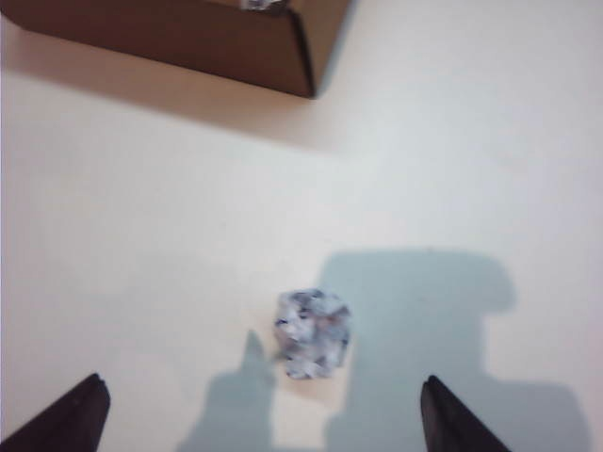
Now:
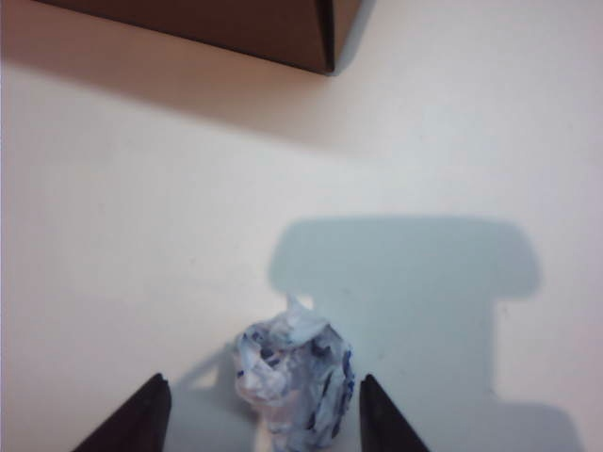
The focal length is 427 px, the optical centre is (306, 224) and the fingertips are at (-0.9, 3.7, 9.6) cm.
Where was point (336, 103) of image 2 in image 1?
[316, 117]
